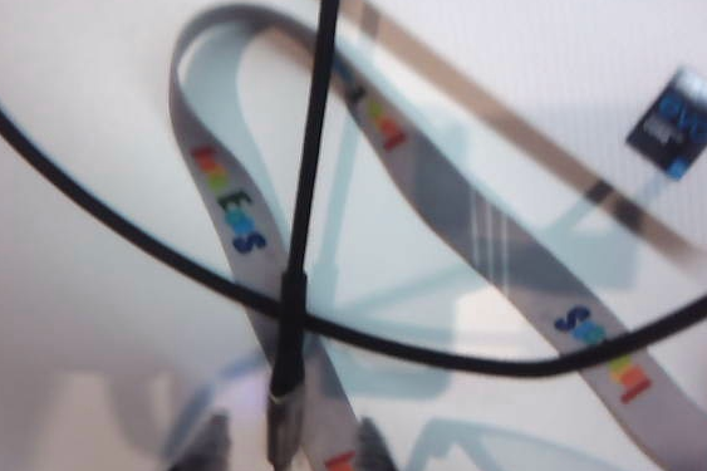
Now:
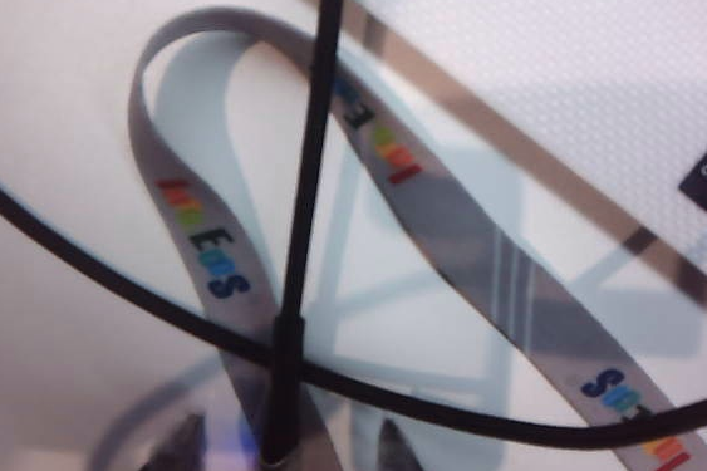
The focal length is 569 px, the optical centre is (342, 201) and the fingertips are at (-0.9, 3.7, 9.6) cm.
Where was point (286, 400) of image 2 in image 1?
[291, 346]
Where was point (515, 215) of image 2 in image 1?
[488, 173]
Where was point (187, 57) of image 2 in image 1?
[213, 43]
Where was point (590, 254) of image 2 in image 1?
[557, 205]
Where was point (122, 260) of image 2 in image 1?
[159, 222]
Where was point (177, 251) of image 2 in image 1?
[207, 212]
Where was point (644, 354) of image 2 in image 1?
[606, 292]
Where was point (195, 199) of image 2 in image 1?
[221, 165]
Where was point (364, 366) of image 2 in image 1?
[360, 314]
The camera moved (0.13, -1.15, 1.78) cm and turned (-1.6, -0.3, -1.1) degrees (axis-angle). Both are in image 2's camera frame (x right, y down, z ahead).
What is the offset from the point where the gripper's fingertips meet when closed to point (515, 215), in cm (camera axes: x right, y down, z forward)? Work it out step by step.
In image 1: (488, 173)
Lens distortion: small
With the camera's turn undone = (488, 173) rotated by (1.6, 0.3, 1.1) degrees = (492, 160)
Disparity in y = 160 - 215 = -55 px
Pixels from centre = 160 - 201 = -41 px
Depth = (focal length * move down - pixels from centre * move ahead) / disparity = (569 * (-1.15) - (-41) * 1.78) / (-55) = (-654.35 - (-72.98)) / (-55) = -581.37 / (-55) = 10.6 cm
Right of the camera = (x - centre x) * depth / focal length = (515 - 342) * 10.6 / 569 = 3.2 cm
Down from the camera = (y - centre y) * depth / focal length = (215 - 201) * 10.6 / 569 = 0.3 cm
Offset = (right, down, depth) - fingertips = (3.2, 0.3, 10.6) - (-0.9, 3.7, 9.6) = (4.1, -3.4, 1.0) cm
Is that point where the fingertips would close? no
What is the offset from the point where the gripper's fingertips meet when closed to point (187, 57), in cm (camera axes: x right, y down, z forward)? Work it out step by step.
In image 1: (213, 43)
Lens distortion: small
With the camera's turn undone = (213, 43) rotated by (1.6, 0.3, 1.1) degrees = (218, 23)
Disparity in y = 23 - 57 = -34 px
Pixels from centre = 23 - 201 = -178 px
Depth = (focal length * move down - pixels from centre * move ahead) / disparity = (569 * (-1.15) - (-178) * 1.78) / (-34) = (-654.35 - (-316.84)) / (-34) = -337.51 / (-34) = 9.9 cm
Right of the camera = (x - centre x) * depth / focal length = (187 - 342) * 9.9 / 569 = -2.7 cm
Down from the camera = (y - centre y) * depth / focal length = (57 - 201) * 9.9 / 569 = -2.5 cm
Offset = (right, down, depth) - fingertips = (-2.7, -2.5, 9.9) - (-0.9, 3.7, 9.6) = (-1.8, -6.2, 0.3) cm
Is that point where the fingertips would close? no
